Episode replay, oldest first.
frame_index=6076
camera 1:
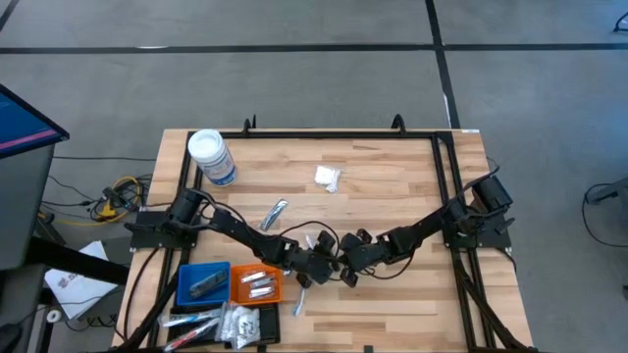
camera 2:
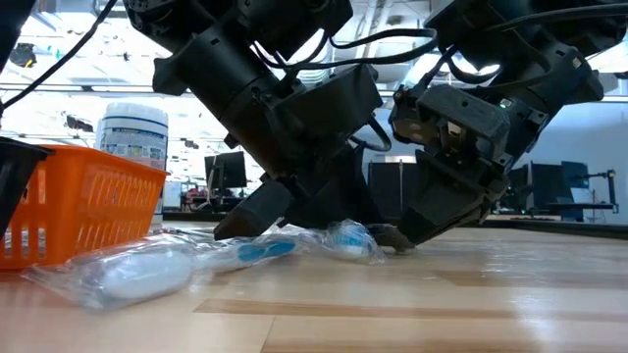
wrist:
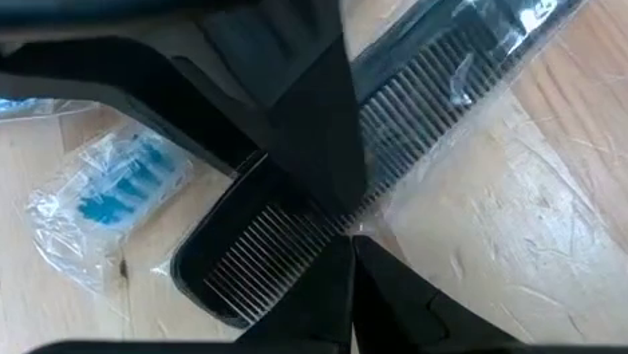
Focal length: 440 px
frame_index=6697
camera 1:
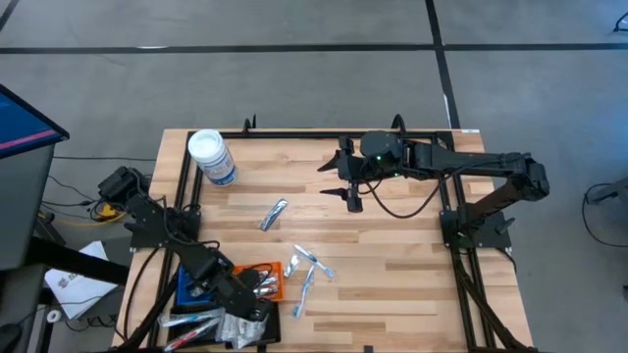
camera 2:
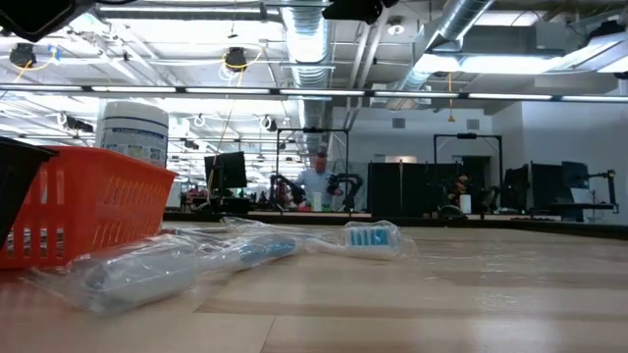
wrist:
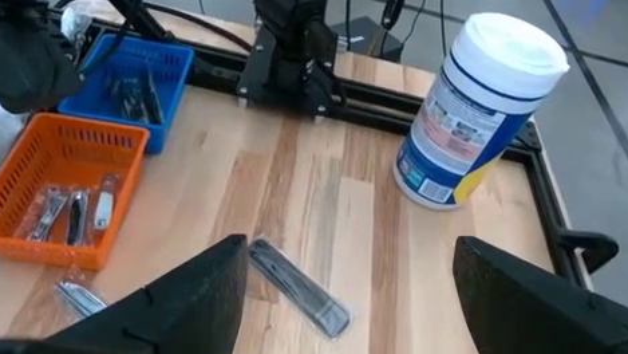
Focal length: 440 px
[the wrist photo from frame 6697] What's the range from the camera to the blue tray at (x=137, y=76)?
about 553 mm
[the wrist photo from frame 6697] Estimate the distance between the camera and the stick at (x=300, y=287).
about 431 mm
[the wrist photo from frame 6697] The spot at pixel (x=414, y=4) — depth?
about 2893 mm
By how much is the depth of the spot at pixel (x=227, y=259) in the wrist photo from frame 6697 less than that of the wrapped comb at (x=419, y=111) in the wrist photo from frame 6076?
20 mm
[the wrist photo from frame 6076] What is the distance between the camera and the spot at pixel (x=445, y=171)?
about 108 mm
